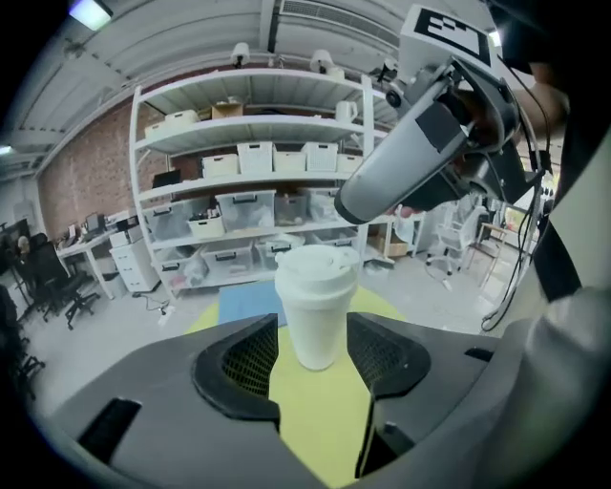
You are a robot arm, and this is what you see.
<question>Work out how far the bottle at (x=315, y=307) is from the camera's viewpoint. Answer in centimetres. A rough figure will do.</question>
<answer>12cm</answer>
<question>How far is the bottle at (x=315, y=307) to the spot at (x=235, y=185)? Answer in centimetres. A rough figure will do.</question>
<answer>176cm</answer>
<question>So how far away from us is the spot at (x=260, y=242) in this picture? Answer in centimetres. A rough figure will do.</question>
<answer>124cm</answer>
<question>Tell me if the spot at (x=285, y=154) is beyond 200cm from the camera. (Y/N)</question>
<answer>N</answer>
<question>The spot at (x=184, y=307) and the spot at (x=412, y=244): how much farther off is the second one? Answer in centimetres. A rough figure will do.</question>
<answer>79cm</answer>
